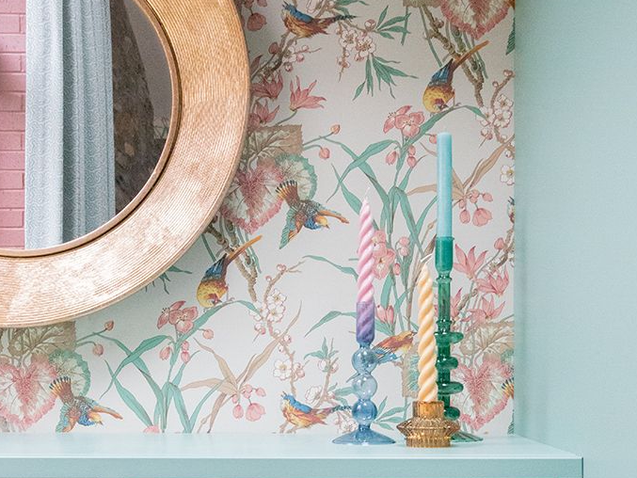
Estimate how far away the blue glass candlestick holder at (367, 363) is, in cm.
151.7
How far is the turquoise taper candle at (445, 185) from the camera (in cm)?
146.5
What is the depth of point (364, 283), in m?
1.476
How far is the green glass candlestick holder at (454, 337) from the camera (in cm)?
151.2
